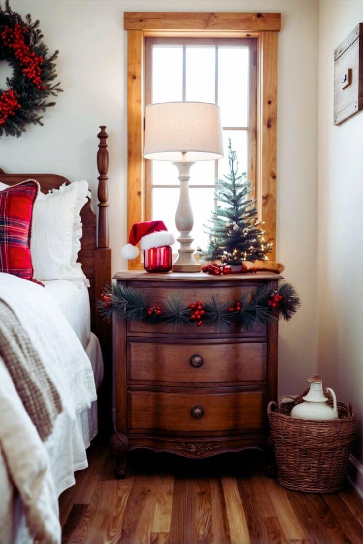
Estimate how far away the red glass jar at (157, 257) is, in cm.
235.5
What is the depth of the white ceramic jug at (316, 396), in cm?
214.3
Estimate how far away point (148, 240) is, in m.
2.443
